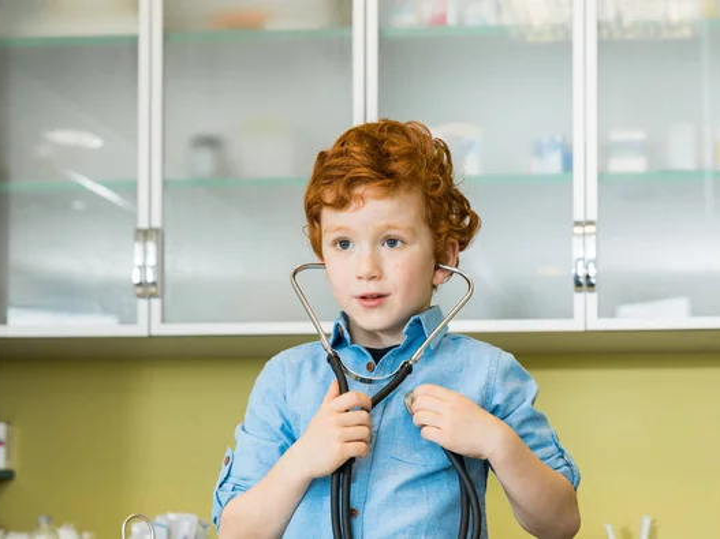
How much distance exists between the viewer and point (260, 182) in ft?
8.09

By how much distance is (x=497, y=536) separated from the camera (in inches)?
103

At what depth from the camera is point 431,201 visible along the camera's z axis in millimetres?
1274

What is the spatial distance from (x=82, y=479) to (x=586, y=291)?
4.11 feet

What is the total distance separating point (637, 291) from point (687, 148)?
1.02 ft

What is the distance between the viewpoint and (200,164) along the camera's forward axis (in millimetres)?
2470

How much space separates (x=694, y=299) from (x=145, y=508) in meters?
1.31

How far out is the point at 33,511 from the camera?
9.05 ft

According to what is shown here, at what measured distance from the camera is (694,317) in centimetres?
229

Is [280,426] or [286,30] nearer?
[280,426]

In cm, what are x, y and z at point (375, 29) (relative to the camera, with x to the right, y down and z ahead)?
(3, -49, 243)

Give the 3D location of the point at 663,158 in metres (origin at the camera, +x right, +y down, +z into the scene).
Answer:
(0.61, -0.22, 2.38)

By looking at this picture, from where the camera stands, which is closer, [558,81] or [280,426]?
[280,426]

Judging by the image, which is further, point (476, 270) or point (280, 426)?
point (476, 270)

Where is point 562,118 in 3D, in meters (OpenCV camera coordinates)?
(0.41, -0.31, 2.40)

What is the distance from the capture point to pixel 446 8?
2473 mm

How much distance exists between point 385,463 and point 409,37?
55.3 inches

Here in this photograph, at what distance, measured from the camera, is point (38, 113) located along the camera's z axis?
2.56m

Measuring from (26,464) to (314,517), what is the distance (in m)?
1.74

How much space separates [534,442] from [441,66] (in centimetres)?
136

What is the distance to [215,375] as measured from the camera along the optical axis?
2734mm
